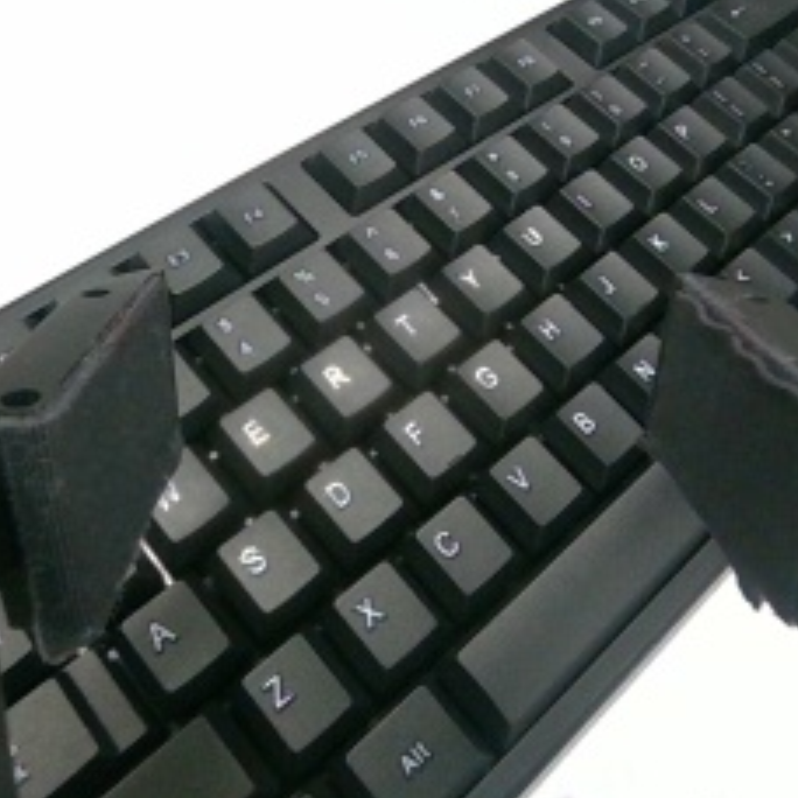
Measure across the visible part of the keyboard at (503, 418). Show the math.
True size ~ 13.2 cm
Edges: (340, 124), (639, 663)
Size in pixels = sqrt((639 - 340)**2 + (663 - 124)**2) = 616 px
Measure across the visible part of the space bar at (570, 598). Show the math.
True size ~ 1.7 cm
Edges: (542, 570), (611, 639)
Size in pixels = sqrt((611 - 542)**2 + (639 - 570)**2) = 98 px
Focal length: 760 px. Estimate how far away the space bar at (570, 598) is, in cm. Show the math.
Depth = focal length * true size / size in pixels = 760 * 1.7 / 98 = 13.2 cm
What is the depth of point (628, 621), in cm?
13.5
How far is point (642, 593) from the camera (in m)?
0.136
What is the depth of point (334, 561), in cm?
13.3
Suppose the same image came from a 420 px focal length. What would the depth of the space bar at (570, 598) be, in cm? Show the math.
Depth = focal length * true size / size in pixels = 420 * 1.7 / 98 = 7.3 cm
